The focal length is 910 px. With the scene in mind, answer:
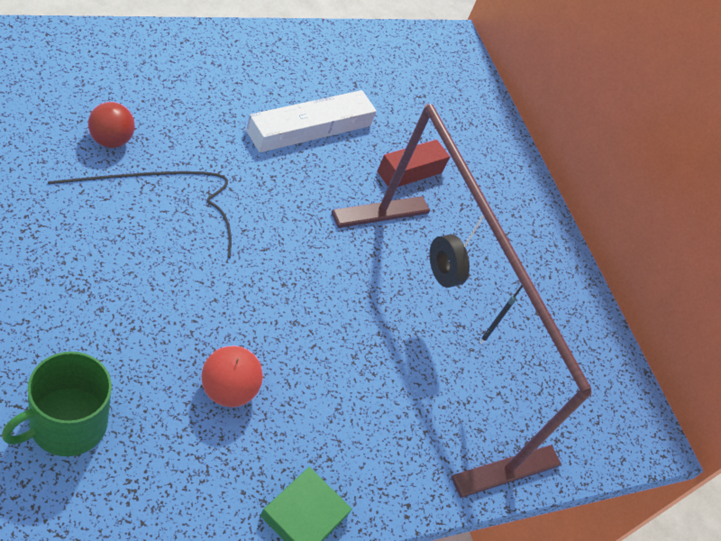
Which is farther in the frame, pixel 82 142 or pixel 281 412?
pixel 82 142

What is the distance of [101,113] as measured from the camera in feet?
4.263

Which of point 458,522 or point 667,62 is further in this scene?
point 667,62

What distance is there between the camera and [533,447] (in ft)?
3.726

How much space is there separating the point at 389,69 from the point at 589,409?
2.289 ft

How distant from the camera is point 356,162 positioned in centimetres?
146.6

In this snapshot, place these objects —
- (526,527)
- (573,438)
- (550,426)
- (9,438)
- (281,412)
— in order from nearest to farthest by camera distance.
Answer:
(9,438) → (550,426) → (281,412) → (573,438) → (526,527)

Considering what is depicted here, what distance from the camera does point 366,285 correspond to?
1329mm

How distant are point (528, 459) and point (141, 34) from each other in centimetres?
91.7

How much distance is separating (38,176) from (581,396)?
31.53 inches

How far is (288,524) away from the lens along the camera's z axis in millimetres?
1067

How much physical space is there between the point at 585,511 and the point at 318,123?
80.9 centimetres

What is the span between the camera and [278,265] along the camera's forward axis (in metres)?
1.307

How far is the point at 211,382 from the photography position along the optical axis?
1114mm

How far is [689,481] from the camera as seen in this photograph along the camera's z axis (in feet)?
4.360

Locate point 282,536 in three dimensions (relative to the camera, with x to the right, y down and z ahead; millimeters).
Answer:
(-92, 316, 1074)

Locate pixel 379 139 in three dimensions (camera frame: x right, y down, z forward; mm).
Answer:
(32, -219, 1512)
